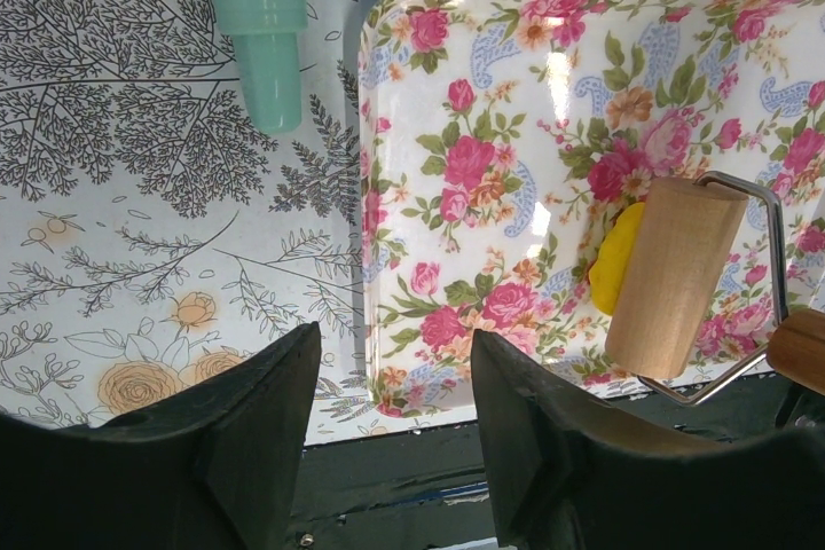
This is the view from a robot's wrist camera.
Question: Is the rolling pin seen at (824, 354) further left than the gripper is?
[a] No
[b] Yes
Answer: a

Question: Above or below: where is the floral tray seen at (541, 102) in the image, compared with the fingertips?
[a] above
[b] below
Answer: a

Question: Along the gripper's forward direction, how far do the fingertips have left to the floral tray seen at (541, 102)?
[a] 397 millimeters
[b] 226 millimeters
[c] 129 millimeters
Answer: c

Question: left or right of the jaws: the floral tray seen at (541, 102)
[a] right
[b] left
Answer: a

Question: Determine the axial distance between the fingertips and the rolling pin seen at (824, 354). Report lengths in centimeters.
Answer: 1.5 centimeters

